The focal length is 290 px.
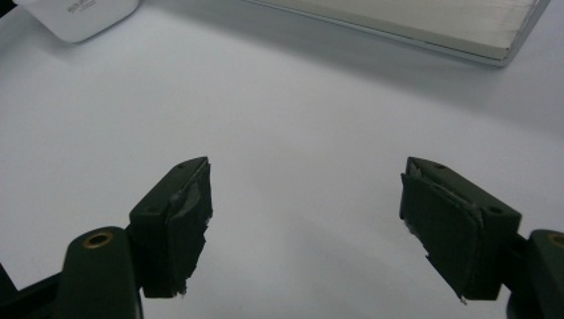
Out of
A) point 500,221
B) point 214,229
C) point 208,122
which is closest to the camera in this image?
point 500,221

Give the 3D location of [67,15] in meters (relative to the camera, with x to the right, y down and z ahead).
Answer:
(-0.224, -0.151, 0.300)

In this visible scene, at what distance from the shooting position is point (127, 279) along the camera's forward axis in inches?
2.15

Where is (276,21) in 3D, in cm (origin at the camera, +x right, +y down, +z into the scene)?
(-0.5, -13.1, 27.6)

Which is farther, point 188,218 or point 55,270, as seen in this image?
point 55,270

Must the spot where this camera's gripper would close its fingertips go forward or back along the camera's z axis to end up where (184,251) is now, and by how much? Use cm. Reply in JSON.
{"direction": "back", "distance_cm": 3.8}

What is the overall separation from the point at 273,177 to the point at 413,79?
0.13 meters

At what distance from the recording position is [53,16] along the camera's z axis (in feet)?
0.97

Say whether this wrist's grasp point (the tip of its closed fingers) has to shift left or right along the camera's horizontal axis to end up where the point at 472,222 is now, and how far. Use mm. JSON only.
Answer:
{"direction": "right", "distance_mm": 36}

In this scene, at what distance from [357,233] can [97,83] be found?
290 millimetres

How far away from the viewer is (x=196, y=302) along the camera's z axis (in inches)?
6.91

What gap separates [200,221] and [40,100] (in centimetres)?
32.5

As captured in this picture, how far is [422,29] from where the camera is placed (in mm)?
210

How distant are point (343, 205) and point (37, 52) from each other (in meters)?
0.40

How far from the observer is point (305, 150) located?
206 mm

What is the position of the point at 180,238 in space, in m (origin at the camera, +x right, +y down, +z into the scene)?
(-0.025, 0.020, 0.072)

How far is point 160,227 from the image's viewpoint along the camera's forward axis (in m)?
0.07

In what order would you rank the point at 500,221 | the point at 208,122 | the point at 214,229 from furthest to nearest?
the point at 208,122
the point at 214,229
the point at 500,221

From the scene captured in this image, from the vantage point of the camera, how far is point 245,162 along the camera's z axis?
21.3 cm

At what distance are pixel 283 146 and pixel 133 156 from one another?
128 millimetres

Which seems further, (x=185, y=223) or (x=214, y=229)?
(x=214, y=229)

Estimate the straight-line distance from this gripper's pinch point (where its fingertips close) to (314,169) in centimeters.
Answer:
8.7

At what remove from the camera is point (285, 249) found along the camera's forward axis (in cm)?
17.8

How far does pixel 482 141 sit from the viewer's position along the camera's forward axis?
0.592 feet

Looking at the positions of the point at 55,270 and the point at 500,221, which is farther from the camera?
the point at 55,270

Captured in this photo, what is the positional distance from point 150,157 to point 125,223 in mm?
55

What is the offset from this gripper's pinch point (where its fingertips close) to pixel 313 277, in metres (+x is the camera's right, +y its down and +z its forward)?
(0.010, 0.062, 0.055)
